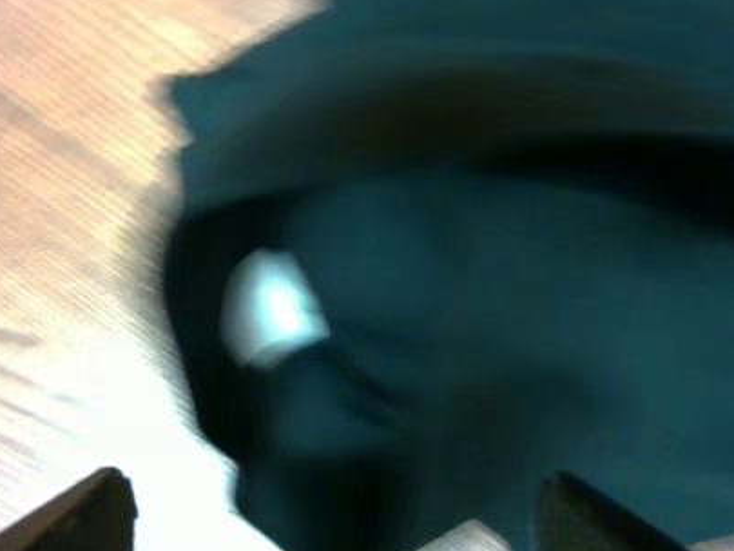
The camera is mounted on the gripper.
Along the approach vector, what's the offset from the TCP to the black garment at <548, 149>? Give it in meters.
about 0.136 meters

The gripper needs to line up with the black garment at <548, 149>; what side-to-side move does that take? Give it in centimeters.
right: 7.5 centimeters

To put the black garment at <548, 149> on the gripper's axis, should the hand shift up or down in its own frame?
up

